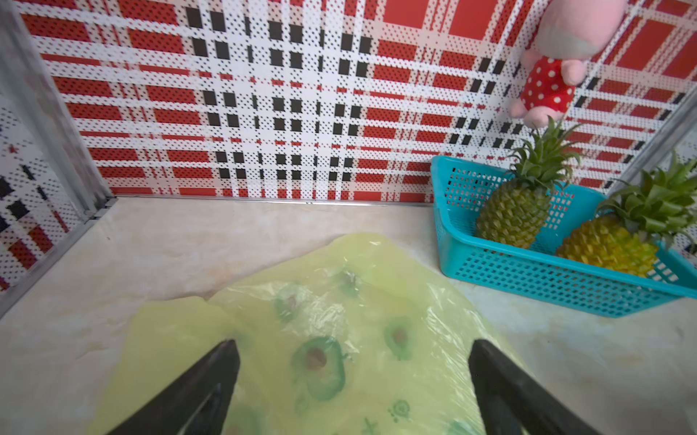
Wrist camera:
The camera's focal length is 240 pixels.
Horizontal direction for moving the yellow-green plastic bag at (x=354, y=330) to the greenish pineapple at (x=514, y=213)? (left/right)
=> right
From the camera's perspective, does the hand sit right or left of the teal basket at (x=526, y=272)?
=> left
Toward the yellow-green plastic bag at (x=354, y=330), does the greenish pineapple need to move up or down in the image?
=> down
